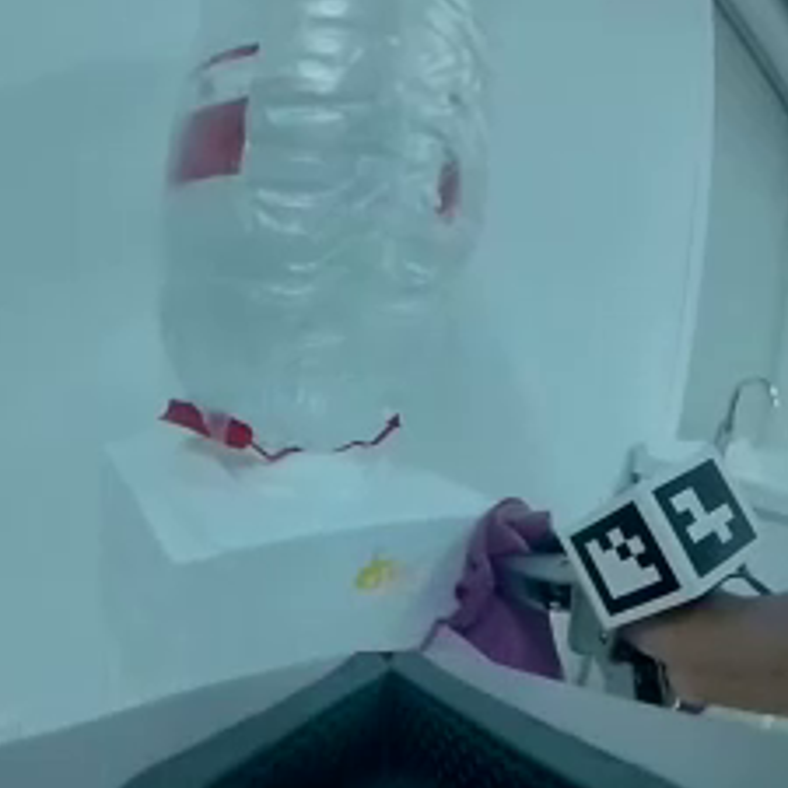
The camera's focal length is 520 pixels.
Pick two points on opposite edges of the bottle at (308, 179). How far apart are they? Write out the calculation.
Real span ~ 25.0 cm
Endpoints: (173, 167), (480, 195)
Span in the image = sqrt((480 - 173)**2 + (195 - 167)**2) = 308 px
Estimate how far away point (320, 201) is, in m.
0.36
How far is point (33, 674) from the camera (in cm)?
55.5
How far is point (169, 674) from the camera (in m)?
0.31
